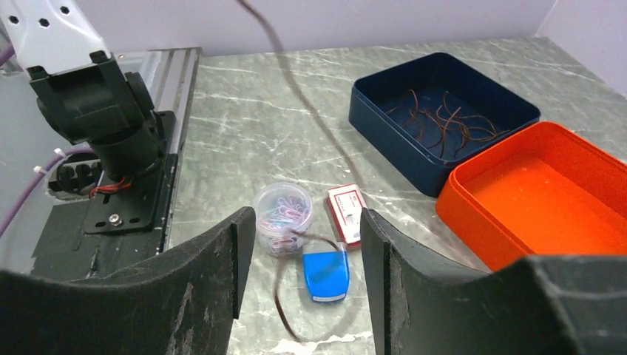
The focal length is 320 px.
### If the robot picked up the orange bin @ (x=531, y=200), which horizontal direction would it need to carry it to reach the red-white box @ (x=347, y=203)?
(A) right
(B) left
B

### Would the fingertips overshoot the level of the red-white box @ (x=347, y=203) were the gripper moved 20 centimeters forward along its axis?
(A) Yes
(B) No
A

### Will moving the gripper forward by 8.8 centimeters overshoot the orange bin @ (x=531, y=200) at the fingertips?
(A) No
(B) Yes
A

